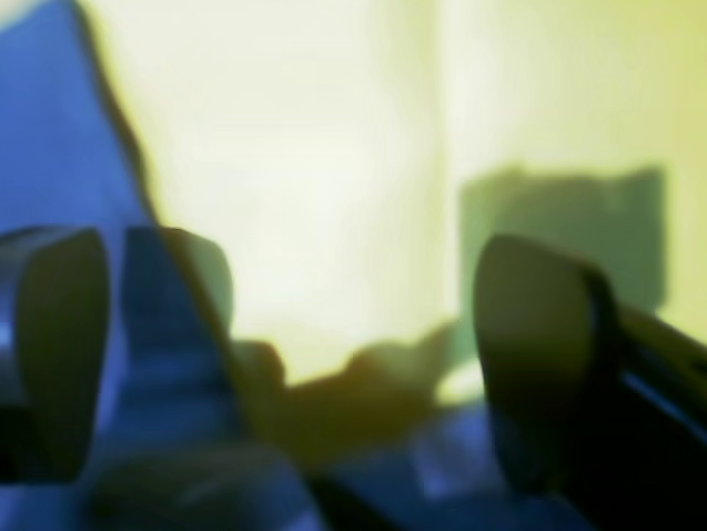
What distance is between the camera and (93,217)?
0.15 m

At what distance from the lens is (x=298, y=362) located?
152 millimetres

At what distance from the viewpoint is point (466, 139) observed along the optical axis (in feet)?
0.51

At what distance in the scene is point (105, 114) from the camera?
15.0 cm

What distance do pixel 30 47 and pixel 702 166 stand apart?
0.17 metres

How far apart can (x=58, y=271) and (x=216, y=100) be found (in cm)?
8.5

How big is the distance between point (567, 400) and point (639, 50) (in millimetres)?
109

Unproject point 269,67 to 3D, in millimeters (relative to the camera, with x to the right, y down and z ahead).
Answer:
(-22, -49, 153)

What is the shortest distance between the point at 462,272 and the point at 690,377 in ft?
0.28

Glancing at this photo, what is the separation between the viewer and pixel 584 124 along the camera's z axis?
0.16 metres

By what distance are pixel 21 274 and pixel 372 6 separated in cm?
11.6

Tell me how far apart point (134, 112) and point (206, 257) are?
41mm

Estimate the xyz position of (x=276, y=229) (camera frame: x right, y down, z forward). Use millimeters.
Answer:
(-20, -9, 152)

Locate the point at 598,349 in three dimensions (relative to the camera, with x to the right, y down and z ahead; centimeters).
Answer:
(2.9, 1.0, 7.7)

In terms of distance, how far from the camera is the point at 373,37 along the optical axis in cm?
15.5

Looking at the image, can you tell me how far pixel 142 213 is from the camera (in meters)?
0.15

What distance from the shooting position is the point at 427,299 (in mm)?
153

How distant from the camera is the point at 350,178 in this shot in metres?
0.15
